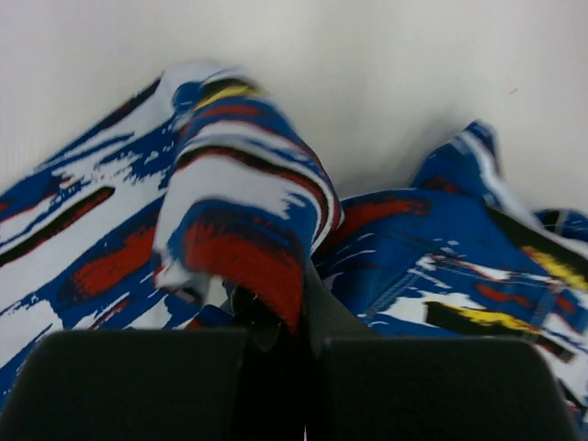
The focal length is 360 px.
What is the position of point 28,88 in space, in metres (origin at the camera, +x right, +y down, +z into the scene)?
(-0.190, -0.094, 0.251)

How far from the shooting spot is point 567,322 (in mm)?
286

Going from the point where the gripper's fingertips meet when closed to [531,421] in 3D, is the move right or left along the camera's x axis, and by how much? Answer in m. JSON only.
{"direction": "right", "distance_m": 0.021}

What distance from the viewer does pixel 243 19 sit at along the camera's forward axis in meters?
0.264

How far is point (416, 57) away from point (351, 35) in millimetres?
57

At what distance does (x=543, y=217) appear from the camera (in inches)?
13.15

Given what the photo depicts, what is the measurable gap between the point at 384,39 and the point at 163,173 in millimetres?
202

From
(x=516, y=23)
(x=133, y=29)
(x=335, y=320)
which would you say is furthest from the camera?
(x=516, y=23)

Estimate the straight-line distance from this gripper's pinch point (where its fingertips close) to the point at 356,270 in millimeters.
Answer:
107

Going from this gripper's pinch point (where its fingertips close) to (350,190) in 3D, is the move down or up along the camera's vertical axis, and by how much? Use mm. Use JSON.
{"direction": "up", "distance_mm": 45}

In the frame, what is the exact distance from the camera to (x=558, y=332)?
28.6 cm

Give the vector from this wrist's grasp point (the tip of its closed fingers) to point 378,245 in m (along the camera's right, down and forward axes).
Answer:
(0.055, -0.002, 0.097)

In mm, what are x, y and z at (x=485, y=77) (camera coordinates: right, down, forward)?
(158, -122, 301)

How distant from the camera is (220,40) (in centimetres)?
26.4

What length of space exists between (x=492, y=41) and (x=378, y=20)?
102 millimetres

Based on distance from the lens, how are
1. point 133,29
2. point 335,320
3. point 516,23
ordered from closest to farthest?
point 335,320
point 133,29
point 516,23

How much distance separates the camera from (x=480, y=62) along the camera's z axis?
298 mm

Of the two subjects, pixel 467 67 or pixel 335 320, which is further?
pixel 467 67

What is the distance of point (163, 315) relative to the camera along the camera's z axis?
0.293m

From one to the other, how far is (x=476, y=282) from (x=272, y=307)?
21.5cm

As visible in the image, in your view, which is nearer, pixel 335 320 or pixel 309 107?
pixel 335 320

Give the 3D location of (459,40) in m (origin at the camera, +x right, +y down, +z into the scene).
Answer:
(0.132, -0.149, 0.292)

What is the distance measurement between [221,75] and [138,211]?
121mm

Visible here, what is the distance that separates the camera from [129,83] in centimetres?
26.0

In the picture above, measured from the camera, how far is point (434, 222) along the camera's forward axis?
250 mm

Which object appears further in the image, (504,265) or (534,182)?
(534,182)

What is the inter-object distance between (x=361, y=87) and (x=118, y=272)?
0.242 meters
